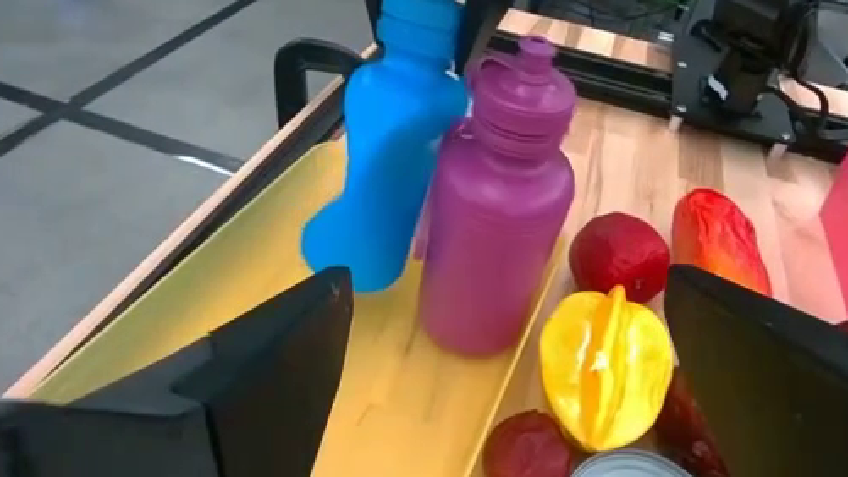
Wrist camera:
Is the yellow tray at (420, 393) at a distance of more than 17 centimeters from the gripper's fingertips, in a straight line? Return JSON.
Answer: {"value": true}
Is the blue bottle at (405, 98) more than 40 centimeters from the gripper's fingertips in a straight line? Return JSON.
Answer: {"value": false}
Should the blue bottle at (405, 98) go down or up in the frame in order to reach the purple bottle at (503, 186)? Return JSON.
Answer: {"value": "down"}
